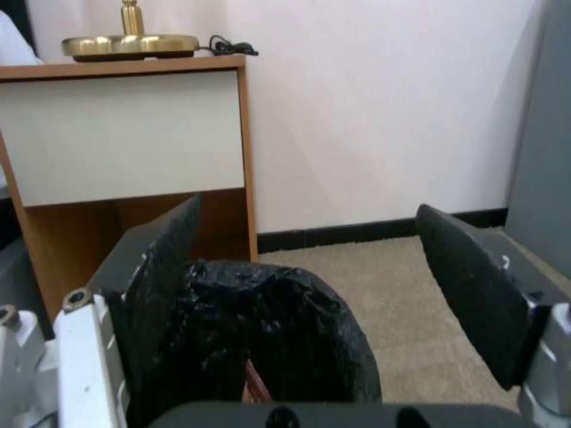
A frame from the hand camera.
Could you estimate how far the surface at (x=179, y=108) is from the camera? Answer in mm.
448
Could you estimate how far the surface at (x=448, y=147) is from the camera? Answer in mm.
880
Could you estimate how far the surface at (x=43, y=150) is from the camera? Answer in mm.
440
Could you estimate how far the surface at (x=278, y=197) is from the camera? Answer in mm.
864
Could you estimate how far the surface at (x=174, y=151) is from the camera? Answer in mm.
468
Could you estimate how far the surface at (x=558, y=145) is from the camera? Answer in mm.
767
